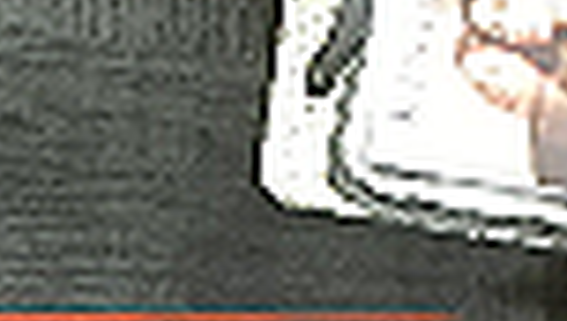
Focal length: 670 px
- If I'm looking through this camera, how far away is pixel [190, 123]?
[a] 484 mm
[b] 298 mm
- a
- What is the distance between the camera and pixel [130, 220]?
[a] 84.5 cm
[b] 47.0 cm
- b
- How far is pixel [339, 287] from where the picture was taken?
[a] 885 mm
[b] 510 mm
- b
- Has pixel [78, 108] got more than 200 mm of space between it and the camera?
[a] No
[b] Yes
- b
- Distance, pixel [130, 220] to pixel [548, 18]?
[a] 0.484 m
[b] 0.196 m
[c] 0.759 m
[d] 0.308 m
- d
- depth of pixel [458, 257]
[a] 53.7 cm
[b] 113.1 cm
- a
